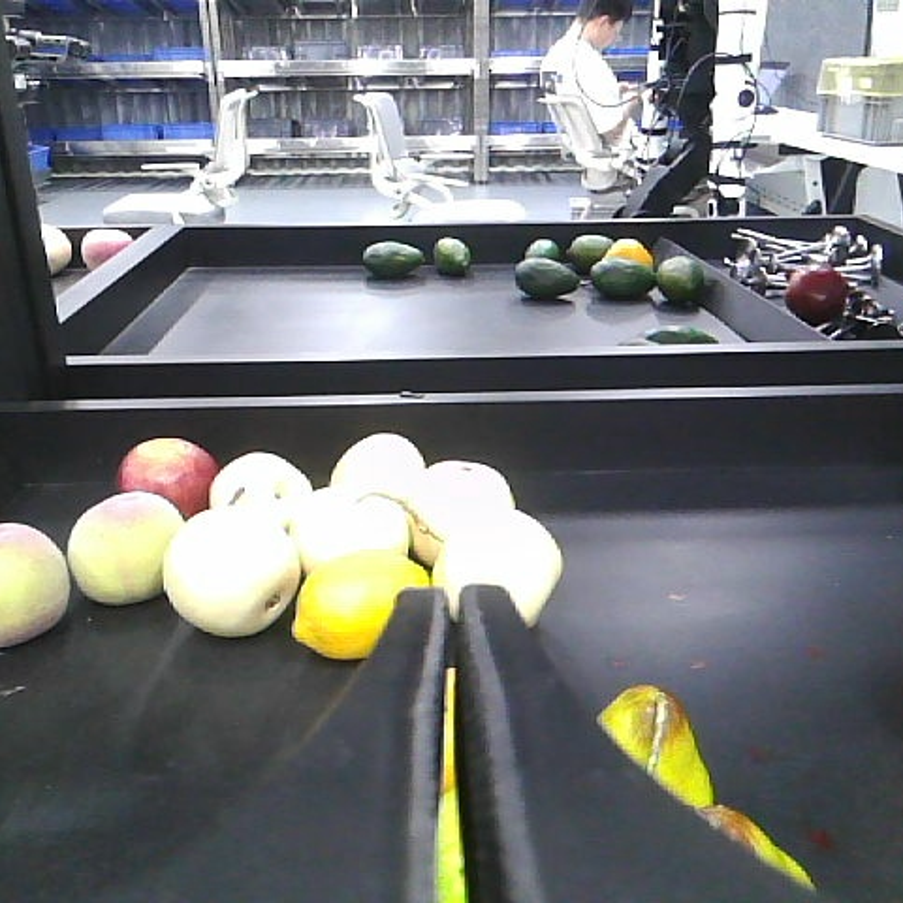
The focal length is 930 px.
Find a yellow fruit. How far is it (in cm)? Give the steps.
Position in the image: (347, 597)
Opposite edges: (310, 648), (391, 552)
Size in pixels = √((391 - 310)² + (648 - 552)²) = 126 px
Real size ≈ 7.7 cm
Distance = focal length × real size / size in pixels = 930 × 7.7 / 126 = 56.8 cm
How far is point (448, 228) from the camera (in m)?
1.588
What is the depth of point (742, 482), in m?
0.818
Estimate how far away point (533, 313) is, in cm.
132.8
